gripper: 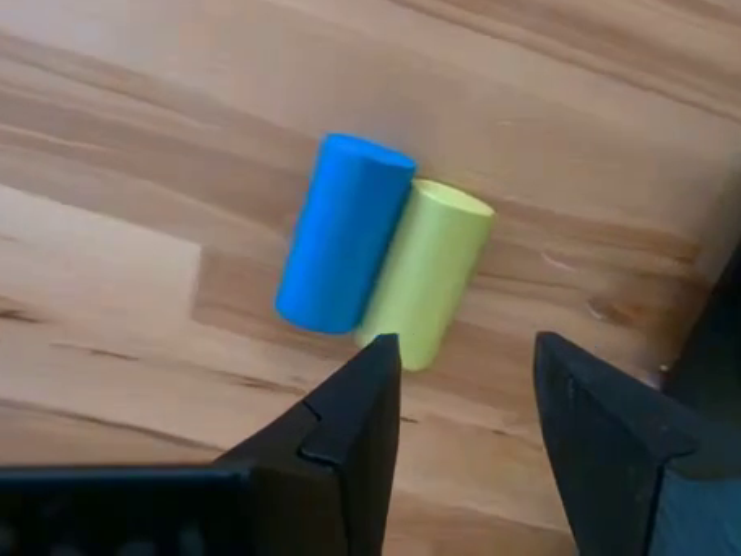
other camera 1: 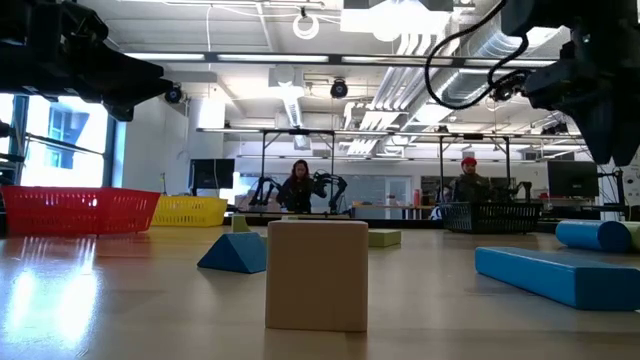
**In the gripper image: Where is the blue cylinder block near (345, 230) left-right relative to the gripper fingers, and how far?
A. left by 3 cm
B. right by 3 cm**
A.

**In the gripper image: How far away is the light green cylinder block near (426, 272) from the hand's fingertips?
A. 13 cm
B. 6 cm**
B.

